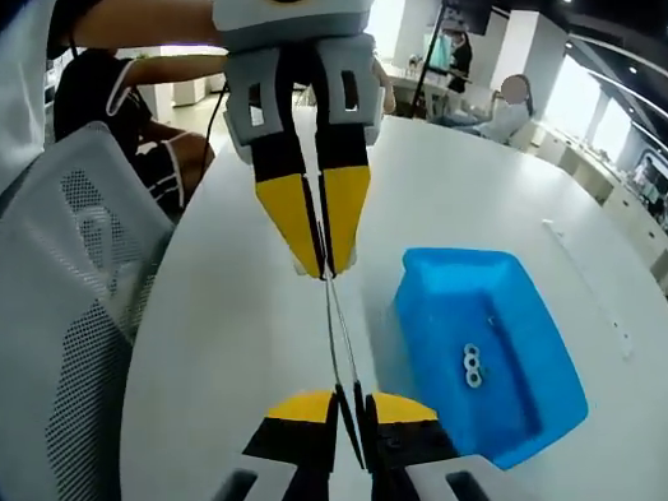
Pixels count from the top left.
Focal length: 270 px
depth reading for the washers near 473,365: 0.18 m
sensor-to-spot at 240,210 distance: 0.29 m
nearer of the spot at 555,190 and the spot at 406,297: the spot at 406,297
